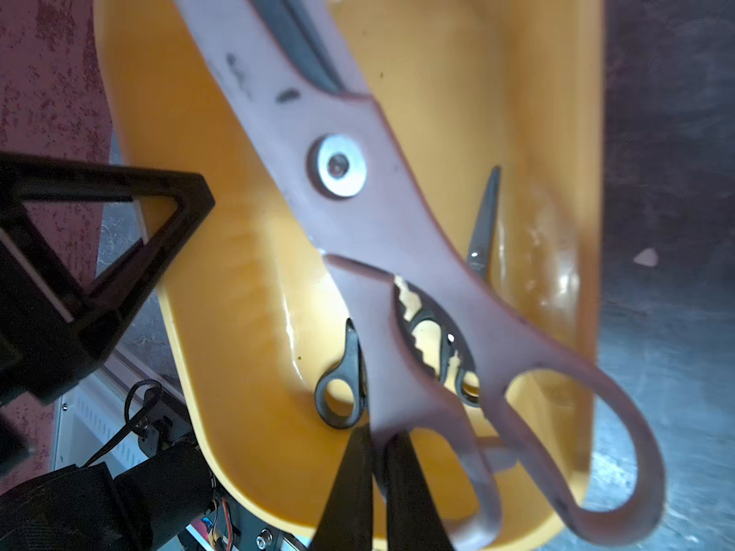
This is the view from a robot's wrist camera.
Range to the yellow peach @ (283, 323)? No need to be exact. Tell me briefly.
I'd need a view that shows the yellow peach, and this one doesn't.

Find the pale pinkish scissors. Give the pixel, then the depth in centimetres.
(372, 224), 7 cm

